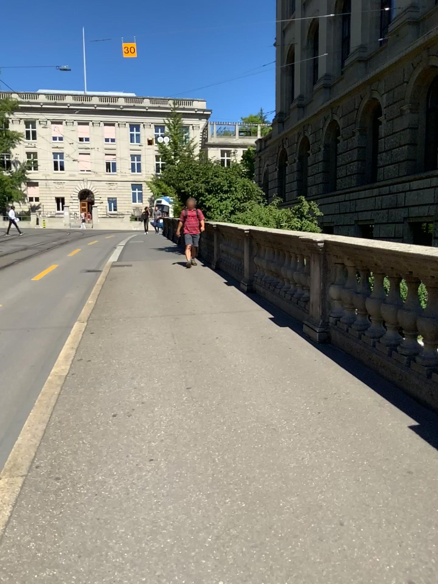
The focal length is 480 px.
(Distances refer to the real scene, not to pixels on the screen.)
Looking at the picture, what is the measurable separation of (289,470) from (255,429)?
1.78 feet

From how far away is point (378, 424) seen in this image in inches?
122

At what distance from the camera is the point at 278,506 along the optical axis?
2.32 meters

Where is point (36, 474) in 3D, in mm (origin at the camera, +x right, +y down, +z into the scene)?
(-1008, 1012, 2664)

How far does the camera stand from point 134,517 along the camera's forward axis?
226 cm

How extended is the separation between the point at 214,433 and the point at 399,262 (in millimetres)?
1869

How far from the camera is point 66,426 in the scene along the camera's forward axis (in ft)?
10.6

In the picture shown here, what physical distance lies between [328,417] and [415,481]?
2.80ft

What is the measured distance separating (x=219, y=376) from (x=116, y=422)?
110 cm

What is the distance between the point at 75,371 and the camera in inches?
168

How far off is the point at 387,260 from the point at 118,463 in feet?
8.09

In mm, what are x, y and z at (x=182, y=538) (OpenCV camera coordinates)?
(-164, 1088, 2125)

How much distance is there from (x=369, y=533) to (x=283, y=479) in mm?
553

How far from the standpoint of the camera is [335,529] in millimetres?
2137

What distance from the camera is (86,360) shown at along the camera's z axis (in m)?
4.57

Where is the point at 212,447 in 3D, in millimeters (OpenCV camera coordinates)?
(-47, 945, 2920)

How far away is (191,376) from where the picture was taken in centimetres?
412

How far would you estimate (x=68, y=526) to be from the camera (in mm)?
2205
